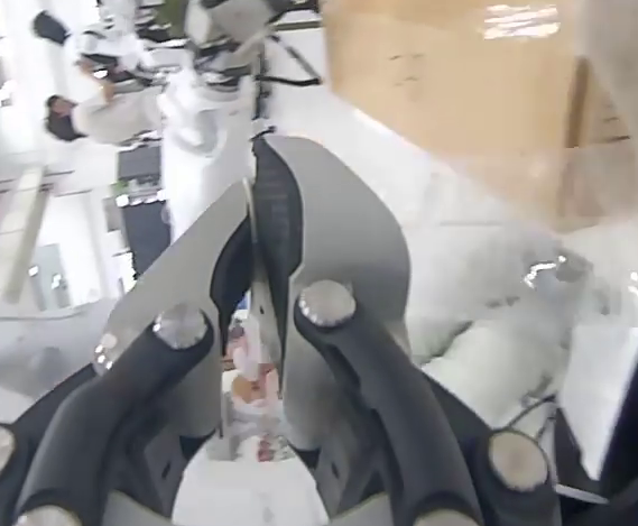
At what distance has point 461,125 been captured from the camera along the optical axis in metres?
0.32

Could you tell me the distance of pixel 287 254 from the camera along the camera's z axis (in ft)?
0.34

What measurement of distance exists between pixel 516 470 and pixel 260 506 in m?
0.42

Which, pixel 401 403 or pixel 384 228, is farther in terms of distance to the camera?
pixel 384 228

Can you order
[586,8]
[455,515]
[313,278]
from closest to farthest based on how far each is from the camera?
[455,515], [313,278], [586,8]

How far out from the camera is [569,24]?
22.3 centimetres

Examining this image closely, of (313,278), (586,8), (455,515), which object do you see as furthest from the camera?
(586,8)

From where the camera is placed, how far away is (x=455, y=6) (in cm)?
29.2

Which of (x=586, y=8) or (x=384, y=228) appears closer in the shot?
(x=384, y=228)

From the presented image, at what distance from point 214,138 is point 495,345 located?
623 mm

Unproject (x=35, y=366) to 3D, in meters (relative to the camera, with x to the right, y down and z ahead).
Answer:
(-0.312, 0.115, 0.574)

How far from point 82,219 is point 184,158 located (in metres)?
6.60

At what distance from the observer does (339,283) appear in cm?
9.5

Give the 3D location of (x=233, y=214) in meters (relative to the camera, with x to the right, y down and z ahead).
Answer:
(-0.018, -0.010, 0.110)

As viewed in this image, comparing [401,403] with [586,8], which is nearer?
[401,403]

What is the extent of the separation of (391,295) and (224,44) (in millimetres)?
417

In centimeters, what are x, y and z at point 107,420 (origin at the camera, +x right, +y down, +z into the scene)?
(-2.8, 2.1, 7.2)

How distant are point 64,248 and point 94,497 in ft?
23.83

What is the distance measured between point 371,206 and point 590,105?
0.593ft

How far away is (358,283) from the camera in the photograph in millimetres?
96

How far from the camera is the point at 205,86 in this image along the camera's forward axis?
1.734 feet

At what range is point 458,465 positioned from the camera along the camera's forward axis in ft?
0.23

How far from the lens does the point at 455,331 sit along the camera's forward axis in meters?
1.02
